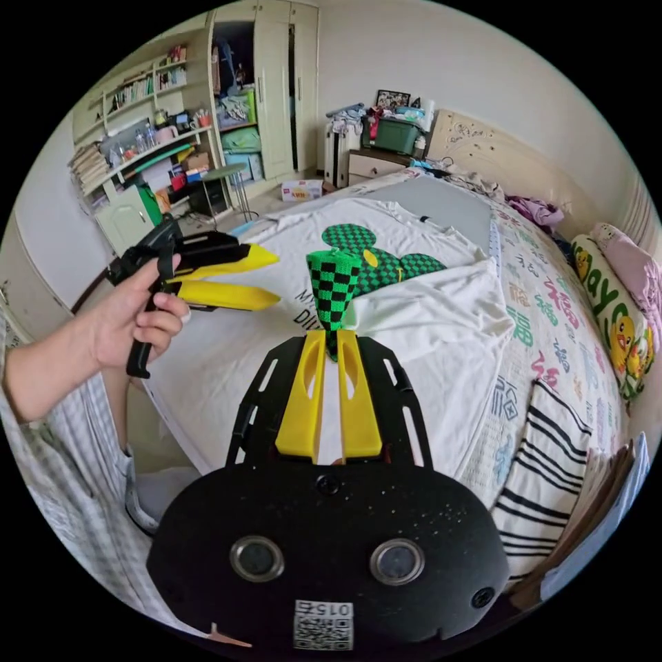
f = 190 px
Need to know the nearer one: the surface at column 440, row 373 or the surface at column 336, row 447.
surface at column 336, row 447
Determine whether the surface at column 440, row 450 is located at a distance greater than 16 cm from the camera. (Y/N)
Y
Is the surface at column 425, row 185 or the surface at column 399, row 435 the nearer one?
surface at column 399, row 435
